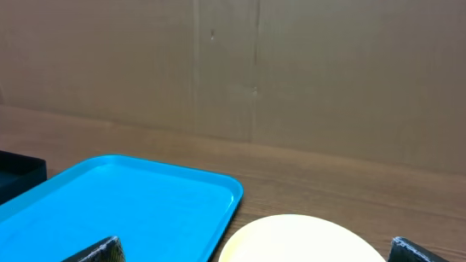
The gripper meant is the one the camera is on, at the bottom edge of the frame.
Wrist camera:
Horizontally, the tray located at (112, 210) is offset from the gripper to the left.
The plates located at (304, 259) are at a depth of 32.9 centimeters.
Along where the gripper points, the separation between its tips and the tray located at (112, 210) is 24.9 centimeters.
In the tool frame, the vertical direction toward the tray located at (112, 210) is down.
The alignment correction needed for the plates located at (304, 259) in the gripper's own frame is 5.8 centimeters to the right and 18.4 centimeters down.
